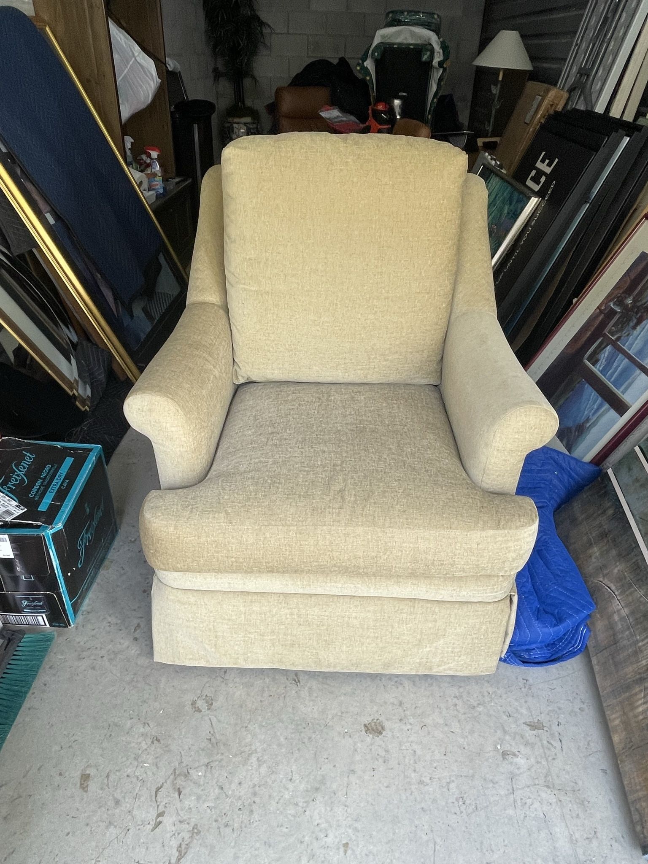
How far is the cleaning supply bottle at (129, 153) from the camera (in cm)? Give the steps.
Edge pixels: (128, 135), (129, 167)
Physical size ≈ 14.5 cm
Apparent size = √((129 - 128)² + (167 - 135)²) = 32 px
Focal length ≈ 600 px
Depth = focal length · physical size / apparent size = 600 · 14.5 / 32 = 271.9 cm
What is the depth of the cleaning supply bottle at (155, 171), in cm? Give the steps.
Edge pixels: (149, 146), (158, 196)
Physical size ≈ 25.3 cm
Apparent size = √((158 - 149)² + (196 - 146)²) = 51 px
Depth = focal length · physical size / apparent size = 600 · 25.3 / 51 = 297.6 cm
